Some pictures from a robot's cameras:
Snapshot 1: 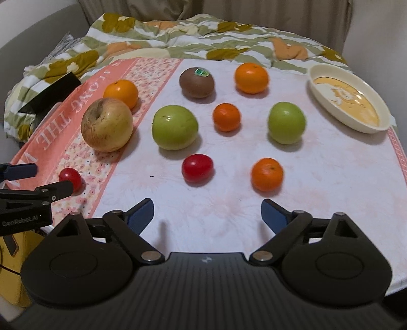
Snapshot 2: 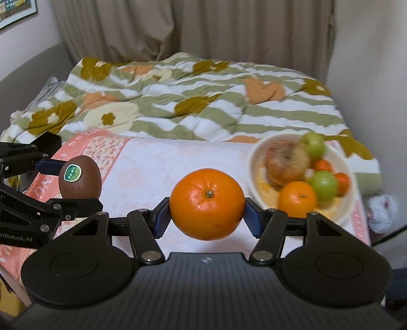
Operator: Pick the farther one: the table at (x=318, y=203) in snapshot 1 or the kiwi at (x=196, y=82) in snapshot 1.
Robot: That would be the kiwi.
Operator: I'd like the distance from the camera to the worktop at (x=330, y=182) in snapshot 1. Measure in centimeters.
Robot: About 20.1 centimeters from the camera.
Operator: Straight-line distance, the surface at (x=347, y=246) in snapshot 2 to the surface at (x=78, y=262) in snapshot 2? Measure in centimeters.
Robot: roughly 9.3 centimeters
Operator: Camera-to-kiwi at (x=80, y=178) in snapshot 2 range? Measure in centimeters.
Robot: I'd estimate 14.5 centimeters.
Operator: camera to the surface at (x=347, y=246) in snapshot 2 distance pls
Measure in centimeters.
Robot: Approximately 5.0 centimeters.
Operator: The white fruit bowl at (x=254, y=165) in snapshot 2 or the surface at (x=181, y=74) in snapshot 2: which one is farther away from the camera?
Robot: The surface at (x=181, y=74) in snapshot 2.
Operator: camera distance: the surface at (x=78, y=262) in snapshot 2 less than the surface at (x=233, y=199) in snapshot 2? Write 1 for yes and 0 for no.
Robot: 1
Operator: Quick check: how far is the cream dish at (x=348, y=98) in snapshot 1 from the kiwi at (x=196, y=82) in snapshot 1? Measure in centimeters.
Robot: Estimated: 31.3 centimeters.
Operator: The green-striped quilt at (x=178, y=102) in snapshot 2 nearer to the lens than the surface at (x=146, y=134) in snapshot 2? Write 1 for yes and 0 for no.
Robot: 0
